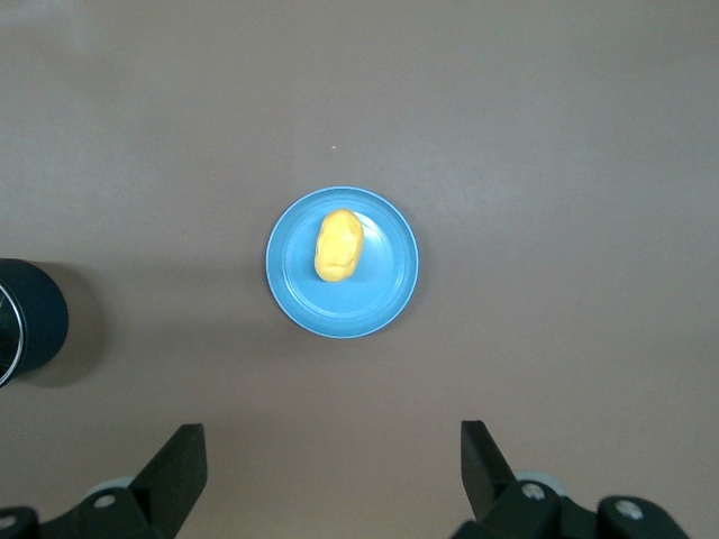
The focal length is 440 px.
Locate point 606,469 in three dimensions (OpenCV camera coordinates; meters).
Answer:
(0.350, 0.285, 0.617)

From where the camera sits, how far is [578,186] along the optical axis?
1.888 feet

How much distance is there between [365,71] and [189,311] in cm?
39.9

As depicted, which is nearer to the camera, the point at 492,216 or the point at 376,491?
the point at 492,216

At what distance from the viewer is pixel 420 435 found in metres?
0.613

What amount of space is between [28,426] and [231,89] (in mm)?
553

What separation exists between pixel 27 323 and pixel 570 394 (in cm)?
70.7

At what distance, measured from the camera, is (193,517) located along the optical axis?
2.051ft

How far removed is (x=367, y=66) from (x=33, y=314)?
0.520m

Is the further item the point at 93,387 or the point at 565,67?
the point at 93,387

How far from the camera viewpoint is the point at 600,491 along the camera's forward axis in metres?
0.621

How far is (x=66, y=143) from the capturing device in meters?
0.572

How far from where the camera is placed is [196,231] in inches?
23.00

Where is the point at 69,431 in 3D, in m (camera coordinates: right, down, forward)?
(-0.419, 0.229, 0.615)

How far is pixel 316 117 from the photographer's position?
0.568 m

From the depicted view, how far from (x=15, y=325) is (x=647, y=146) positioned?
2.693 ft

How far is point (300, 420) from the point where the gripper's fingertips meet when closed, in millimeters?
478

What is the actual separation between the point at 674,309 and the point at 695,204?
0.143m

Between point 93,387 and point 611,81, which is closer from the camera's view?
point 611,81

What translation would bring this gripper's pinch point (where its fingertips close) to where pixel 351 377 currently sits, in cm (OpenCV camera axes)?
(-0.5, 8.8, 44.1)

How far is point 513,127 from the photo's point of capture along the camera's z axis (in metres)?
0.568

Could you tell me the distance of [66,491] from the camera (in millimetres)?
623

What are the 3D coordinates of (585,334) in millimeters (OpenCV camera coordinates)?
(309, 87, 597)

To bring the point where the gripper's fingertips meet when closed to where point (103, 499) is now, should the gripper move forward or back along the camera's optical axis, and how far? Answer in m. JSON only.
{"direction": "back", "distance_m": 0.061}

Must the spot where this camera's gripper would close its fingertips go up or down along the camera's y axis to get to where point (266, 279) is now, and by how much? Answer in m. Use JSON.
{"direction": "up", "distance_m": 0.049}
